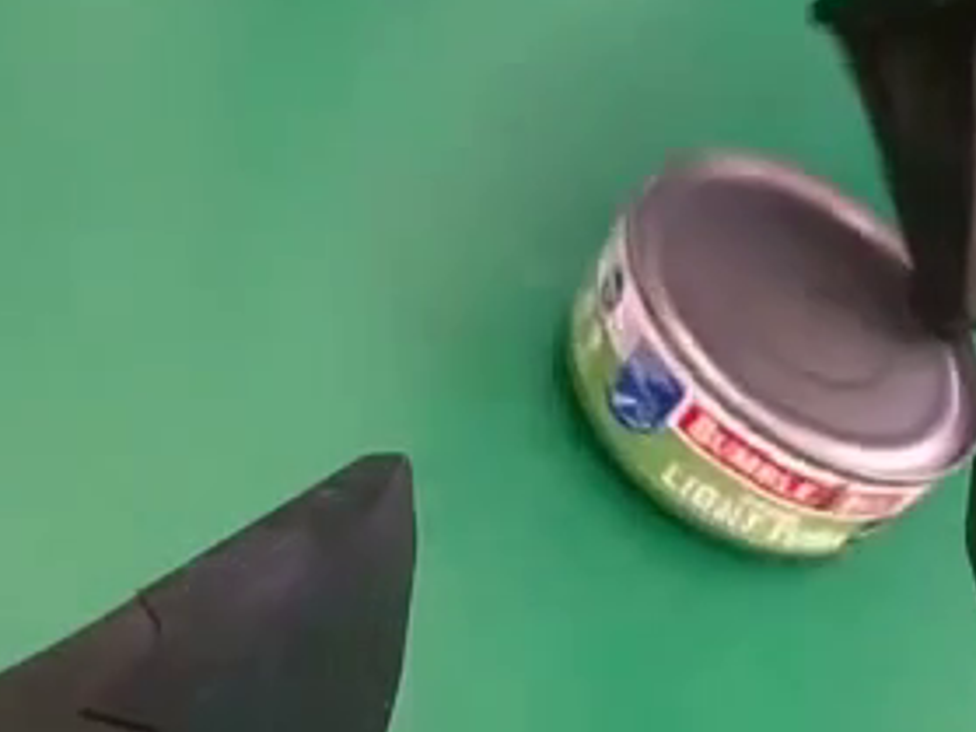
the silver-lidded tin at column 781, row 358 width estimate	8 centimetres.
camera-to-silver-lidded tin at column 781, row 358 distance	21 centimetres.
